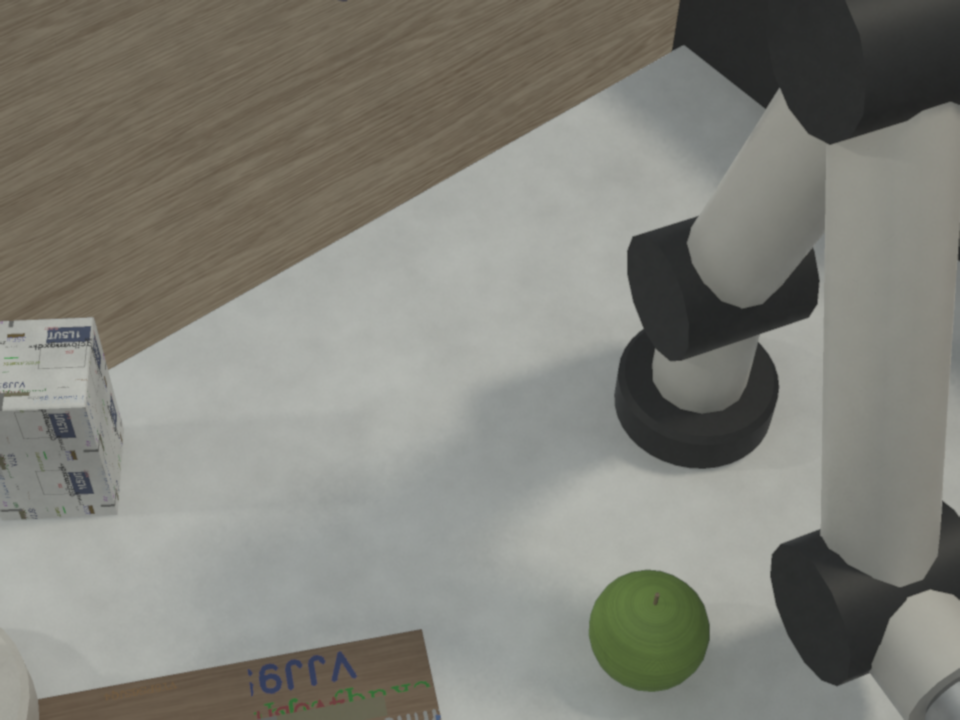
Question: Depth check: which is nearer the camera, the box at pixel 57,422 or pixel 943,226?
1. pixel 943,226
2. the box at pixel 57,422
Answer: 1

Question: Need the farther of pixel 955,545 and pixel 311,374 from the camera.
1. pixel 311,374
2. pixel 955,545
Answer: 1

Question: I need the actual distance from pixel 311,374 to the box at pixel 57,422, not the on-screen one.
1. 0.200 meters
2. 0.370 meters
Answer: 1

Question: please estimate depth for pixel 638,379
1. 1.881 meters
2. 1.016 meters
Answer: 2

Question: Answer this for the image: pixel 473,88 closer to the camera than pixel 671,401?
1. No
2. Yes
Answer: 1

